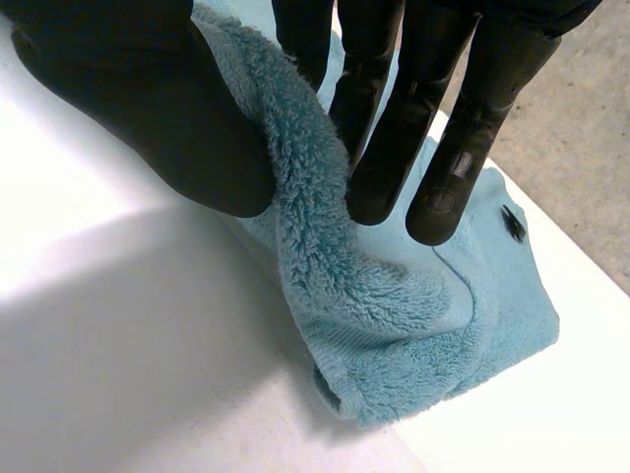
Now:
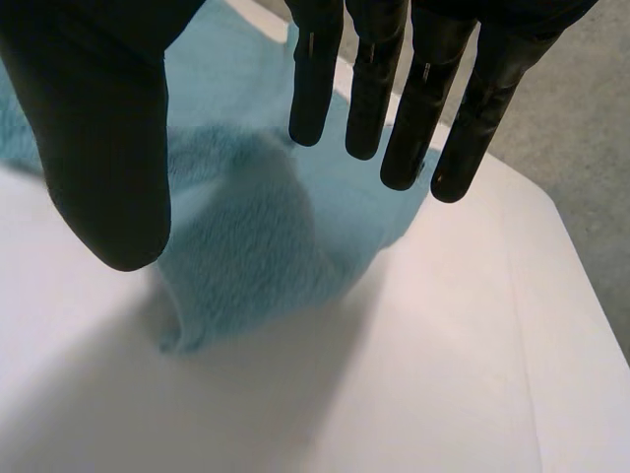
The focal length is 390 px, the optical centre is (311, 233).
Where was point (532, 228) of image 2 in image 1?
out of view
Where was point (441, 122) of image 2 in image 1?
[576, 246]
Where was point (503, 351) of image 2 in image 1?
out of view
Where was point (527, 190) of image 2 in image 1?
out of view
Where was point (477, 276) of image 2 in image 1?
out of view
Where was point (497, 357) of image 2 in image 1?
out of view
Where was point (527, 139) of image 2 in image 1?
out of view
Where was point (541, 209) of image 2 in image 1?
out of view
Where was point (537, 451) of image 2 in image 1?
out of view
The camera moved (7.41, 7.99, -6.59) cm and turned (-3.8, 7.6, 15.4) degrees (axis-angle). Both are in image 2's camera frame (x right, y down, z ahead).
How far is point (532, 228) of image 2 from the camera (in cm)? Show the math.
Same point in image 1: out of view, so can't triangulate
Estimated depth ≈ 49.1 cm
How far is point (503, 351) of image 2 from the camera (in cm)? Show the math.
Same point in image 1: out of view, so can't triangulate
Estimated depth ≈ 27.3 cm
